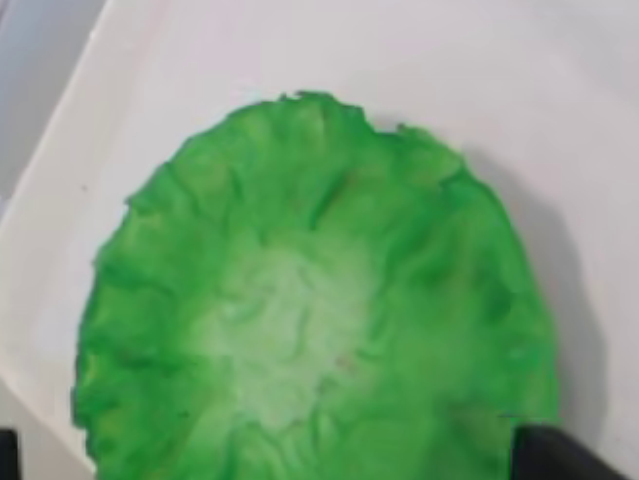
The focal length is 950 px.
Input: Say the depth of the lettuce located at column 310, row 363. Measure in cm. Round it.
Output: Somewhere near 20 centimeters.
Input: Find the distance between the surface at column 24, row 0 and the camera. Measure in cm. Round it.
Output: About 26 centimeters.
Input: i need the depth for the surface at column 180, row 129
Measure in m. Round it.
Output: Roughly 0.26 meters.
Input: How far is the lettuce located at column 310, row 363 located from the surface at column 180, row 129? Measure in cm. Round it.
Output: Close to 9 centimeters.
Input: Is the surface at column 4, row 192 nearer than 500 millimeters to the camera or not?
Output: Yes.
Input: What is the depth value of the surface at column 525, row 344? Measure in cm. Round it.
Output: 18 centimeters from the camera.
